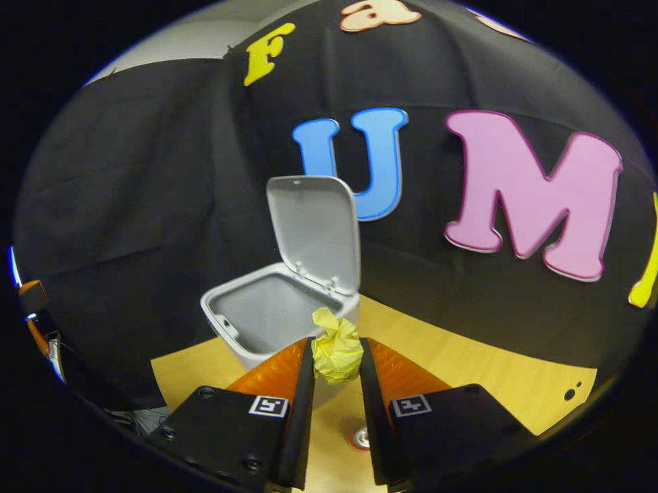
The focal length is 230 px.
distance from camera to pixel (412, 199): 43.7 centimetres
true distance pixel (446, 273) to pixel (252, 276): 41.6 centimetres
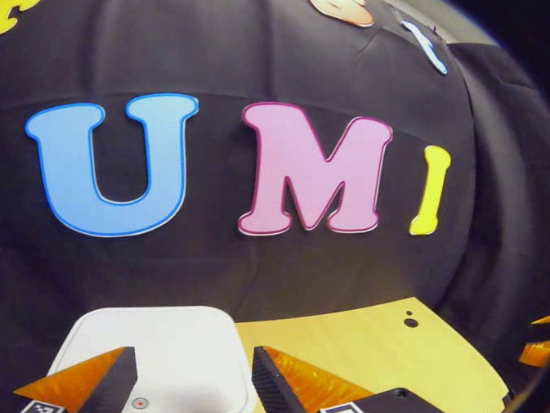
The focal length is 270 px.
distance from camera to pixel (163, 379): 18.3 centimetres
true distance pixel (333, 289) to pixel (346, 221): 24.0 centimetres
